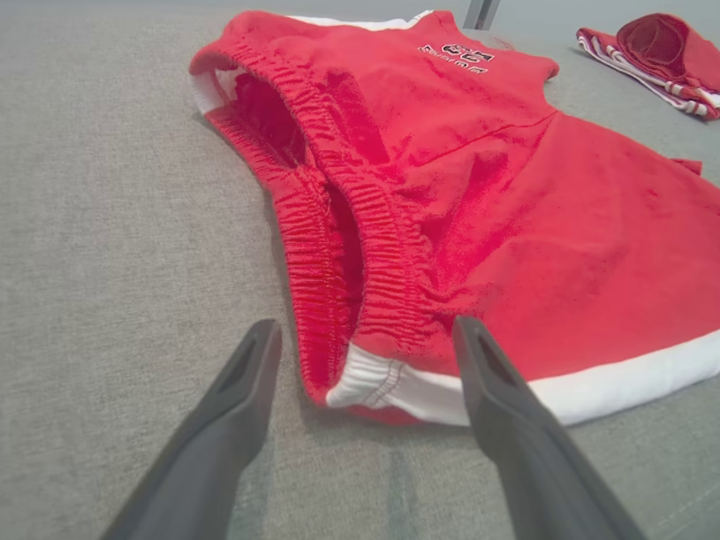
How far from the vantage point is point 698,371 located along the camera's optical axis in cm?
18.8

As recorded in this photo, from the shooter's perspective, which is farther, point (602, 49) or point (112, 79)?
point (602, 49)

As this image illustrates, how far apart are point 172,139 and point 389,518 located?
0.194 meters

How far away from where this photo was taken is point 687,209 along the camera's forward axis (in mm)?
244

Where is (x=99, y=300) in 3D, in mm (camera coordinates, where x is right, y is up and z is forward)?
(-91, -11, 153)

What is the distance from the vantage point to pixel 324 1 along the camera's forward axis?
695 millimetres

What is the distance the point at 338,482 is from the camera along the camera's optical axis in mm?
132

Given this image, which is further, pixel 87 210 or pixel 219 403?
pixel 87 210

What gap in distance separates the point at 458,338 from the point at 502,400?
0.023 metres

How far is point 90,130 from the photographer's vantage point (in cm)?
21.1

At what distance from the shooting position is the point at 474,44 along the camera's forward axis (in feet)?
1.250

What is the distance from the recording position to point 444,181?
17.6 cm

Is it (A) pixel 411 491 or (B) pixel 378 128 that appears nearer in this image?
(A) pixel 411 491

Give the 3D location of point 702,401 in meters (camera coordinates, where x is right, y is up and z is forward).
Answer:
(0.158, -0.060, 0.187)

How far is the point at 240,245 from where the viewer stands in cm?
18.1

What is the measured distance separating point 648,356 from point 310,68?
0.654 feet

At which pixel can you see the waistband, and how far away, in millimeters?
(339, 226), 169 millimeters

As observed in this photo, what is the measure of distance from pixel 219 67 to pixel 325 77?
0.172 feet
